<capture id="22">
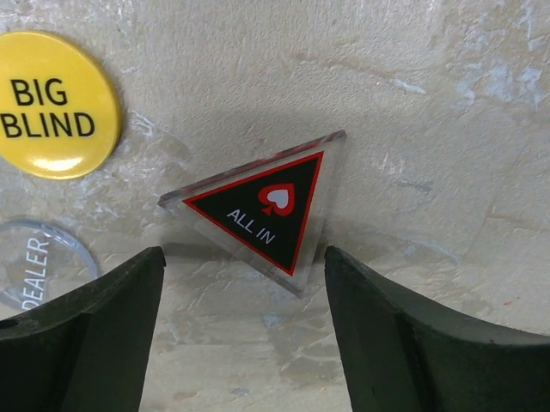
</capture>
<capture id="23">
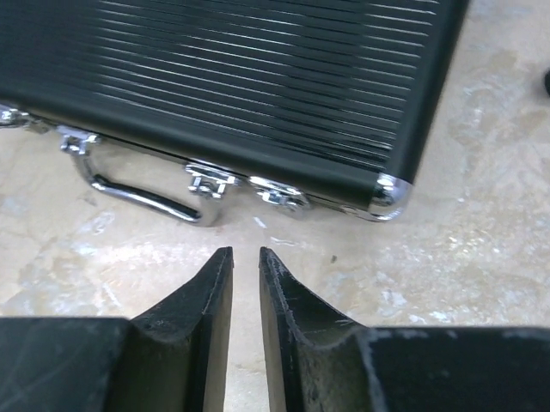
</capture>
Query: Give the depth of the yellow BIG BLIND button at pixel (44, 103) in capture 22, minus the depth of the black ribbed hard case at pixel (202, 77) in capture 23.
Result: -5.8 cm
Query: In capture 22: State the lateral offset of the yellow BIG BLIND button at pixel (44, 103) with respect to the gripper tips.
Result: 6.6 cm left
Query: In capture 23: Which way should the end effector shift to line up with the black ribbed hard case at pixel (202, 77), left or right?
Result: Left
